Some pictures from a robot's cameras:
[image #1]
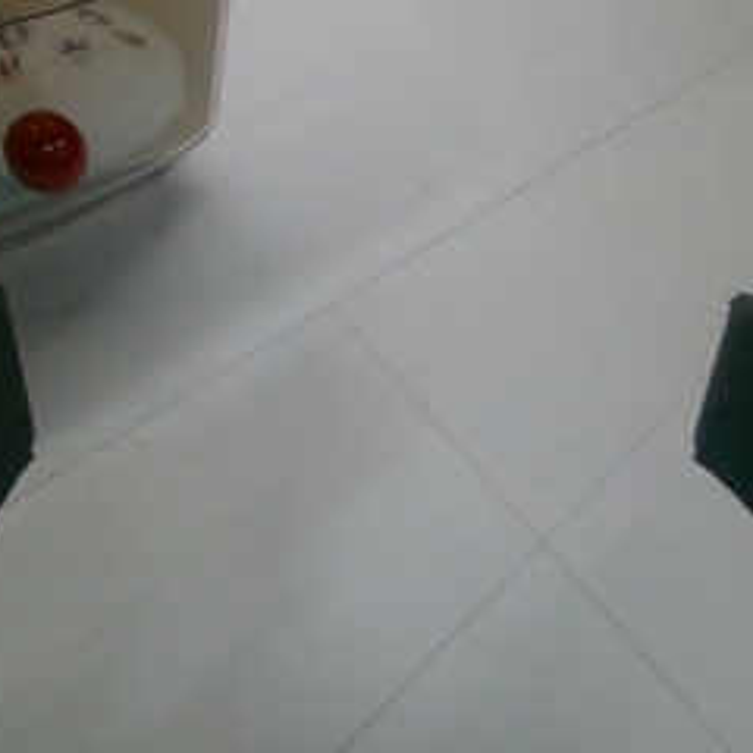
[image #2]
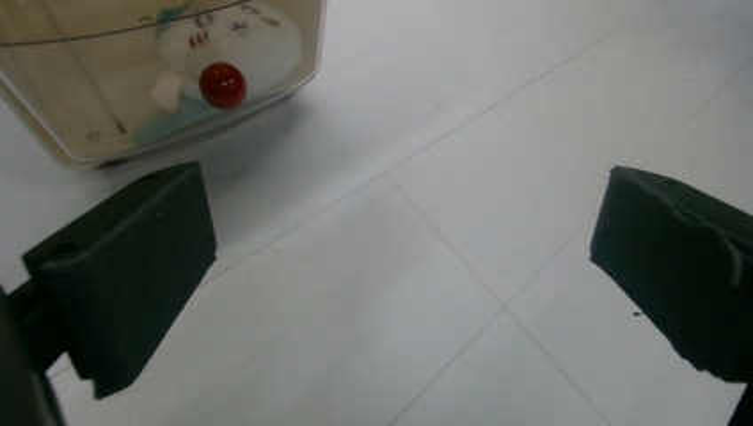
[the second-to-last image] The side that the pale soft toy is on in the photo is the left.
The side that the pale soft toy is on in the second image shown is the left.
